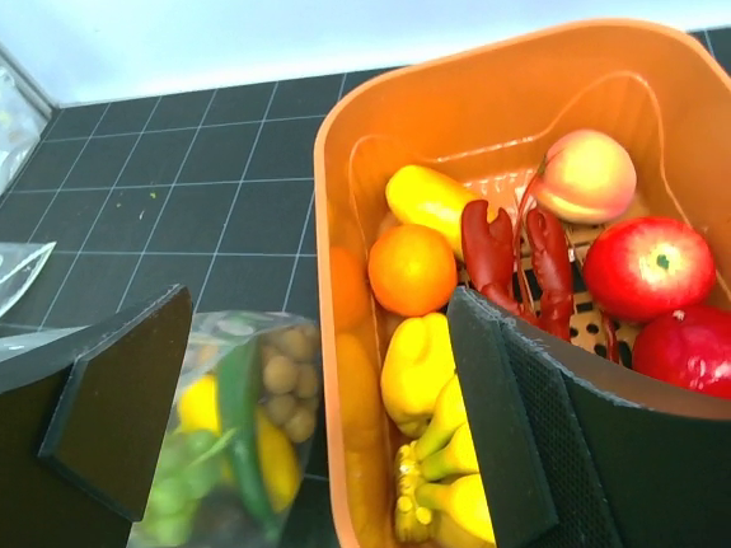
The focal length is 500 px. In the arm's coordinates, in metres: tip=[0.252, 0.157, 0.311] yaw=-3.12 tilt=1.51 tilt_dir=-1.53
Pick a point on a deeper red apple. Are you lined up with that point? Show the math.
Deeper red apple: pixel (647, 268)
Spot straight below the gripper: (422, 457)
Error right in the picture ~ 0.162 m
Error up in the picture ~ 0.109 m
Picture right, in the arm's axes = (cos(yaw), sin(yaw)) = (cos(-3.12), sin(-3.12)) = (-1.000, -0.022)
Picture up, in the arm's axes = (-sin(yaw), cos(yaw)) = (0.022, -1.000)
Move = error right * picture right + error up * picture up = 0.162 * (-1.000, -0.022) + 0.109 * (0.022, -1.000) = (-0.160, -0.113) m
Goal = tip + move = (0.252, 0.157) + (-0.160, -0.113) = (0.092, 0.044) m
Distance to move = sqrt((-0.160)**2 + (-0.113)**2) = 0.196 m
Lined up (within 0.02 m)? 0.196 >= 0.02, so no
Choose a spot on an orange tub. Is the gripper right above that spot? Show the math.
Orange tub: pixel (474, 116)
Spot straight below the gripper: (422, 457)
Error right in the picture ~ 0.079 m
Error up in the picture ~ 0.275 m
Picture right, in the arm's axes = (cos(yaw), sin(yaw)) = (cos(-3.12), sin(-3.12)) = (-1.000, -0.022)
Picture up, in the arm's axes = (-sin(yaw), cos(yaw)) = (0.022, -1.000)
Move = error right * picture right + error up * picture up = 0.079 * (-1.000, -0.022) + 0.275 * (0.022, -1.000) = (-0.073, -0.277) m
Goal = tip + move = (0.252, 0.157) + (-0.073, -0.277) = (0.179, -0.120) m
Distance to move = sqrt((-0.073)**2 + (-0.277)**2) = 0.286 m
Lined up (within 0.02 m)? 0.286 >= 0.02, so no
